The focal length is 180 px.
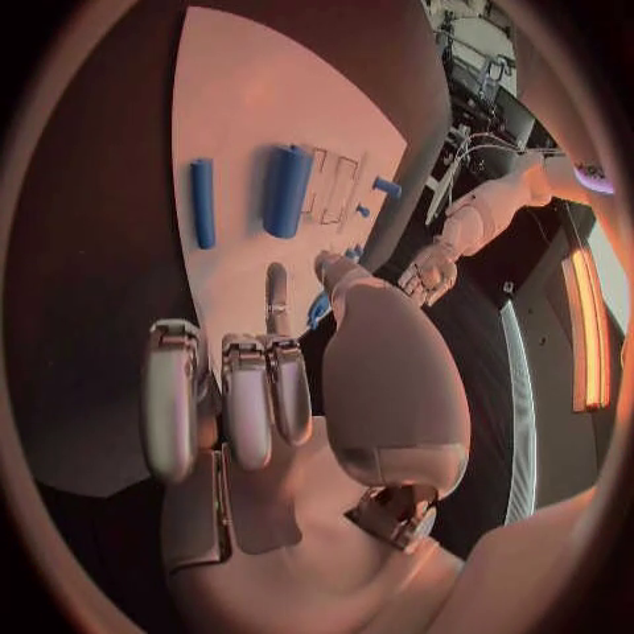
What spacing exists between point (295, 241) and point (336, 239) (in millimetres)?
100

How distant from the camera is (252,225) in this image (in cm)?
14.9

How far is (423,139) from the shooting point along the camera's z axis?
0.319 metres

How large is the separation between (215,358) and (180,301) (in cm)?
9.8

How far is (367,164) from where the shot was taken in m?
0.222

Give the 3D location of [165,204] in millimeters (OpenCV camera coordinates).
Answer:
(-95, -58, 82)

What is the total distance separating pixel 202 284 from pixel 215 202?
60 millimetres

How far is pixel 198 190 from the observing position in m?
0.084

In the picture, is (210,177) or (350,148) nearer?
(210,177)

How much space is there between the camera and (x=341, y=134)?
156 mm

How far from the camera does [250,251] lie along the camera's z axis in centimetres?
16.5

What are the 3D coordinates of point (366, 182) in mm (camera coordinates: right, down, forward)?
(85, -171, 248)

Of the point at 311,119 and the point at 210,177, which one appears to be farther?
the point at 311,119

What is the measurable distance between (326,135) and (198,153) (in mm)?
125

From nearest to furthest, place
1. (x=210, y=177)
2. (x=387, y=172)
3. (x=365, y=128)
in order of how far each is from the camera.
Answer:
(x=210, y=177) → (x=365, y=128) → (x=387, y=172)

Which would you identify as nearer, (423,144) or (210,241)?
(210,241)

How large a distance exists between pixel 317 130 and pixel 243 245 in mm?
113

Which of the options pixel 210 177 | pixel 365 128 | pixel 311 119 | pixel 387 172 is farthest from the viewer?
pixel 387 172

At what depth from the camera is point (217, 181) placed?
3.99 inches

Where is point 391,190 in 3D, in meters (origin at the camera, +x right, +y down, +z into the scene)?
(0.125, -0.161, 0.243)

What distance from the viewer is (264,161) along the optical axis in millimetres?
120

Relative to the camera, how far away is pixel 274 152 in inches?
4.73

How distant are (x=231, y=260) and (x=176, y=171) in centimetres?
8.3
